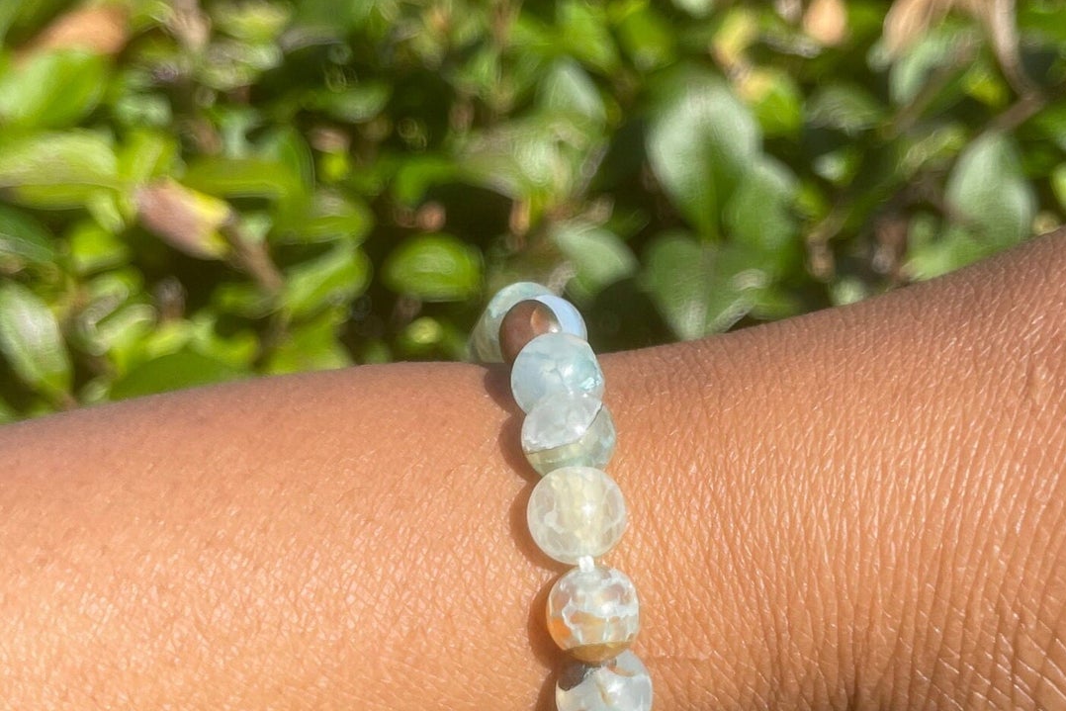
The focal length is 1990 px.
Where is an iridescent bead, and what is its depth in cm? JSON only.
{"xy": [603, 696], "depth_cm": 18.5}
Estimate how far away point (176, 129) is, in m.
0.23
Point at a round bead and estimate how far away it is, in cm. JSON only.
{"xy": [505, 302], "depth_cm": 19.7}
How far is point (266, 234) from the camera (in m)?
0.22
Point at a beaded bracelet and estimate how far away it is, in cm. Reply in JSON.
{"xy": [586, 586], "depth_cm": 18.4}
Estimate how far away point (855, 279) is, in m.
0.23
